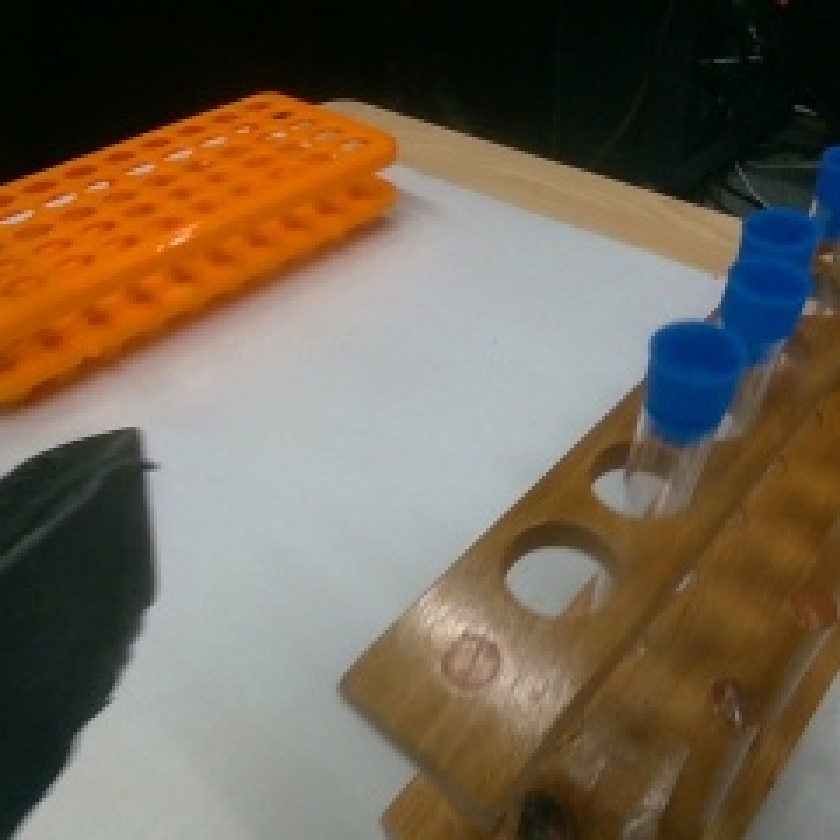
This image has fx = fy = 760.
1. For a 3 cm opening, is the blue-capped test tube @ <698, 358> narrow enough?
Yes.
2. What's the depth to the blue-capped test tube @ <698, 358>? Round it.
About 14 cm.
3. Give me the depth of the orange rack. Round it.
About 34 cm.
